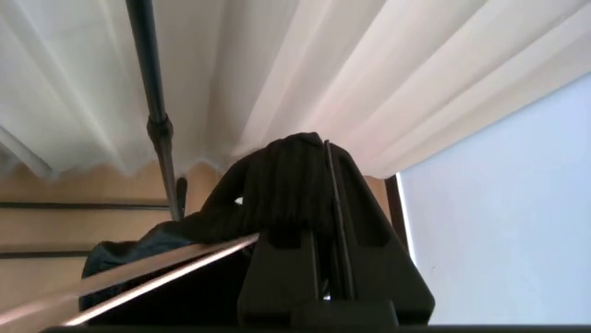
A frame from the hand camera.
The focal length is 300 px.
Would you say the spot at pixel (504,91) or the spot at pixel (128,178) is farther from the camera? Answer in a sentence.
When the spot at pixel (504,91) and the spot at pixel (128,178) are compared by camera distance, the farther is the spot at pixel (128,178).
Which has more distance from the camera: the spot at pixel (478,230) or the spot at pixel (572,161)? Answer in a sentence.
Comparing the spot at pixel (572,161) with the spot at pixel (478,230), the object at greater depth is the spot at pixel (478,230).
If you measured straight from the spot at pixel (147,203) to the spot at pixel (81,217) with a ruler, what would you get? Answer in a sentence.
Between the spot at pixel (147,203) and the spot at pixel (81,217), the distance is 21.9 centimeters.
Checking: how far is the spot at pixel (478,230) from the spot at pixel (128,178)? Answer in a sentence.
Measured point to point, the spot at pixel (478,230) and the spot at pixel (128,178) are 131.0 centimeters apart.
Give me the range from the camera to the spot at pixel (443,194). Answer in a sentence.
The camera is separated from the spot at pixel (443,194) by 120.3 centimeters.
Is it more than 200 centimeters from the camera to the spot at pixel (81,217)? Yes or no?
No.
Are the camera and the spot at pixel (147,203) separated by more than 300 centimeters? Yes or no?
No.
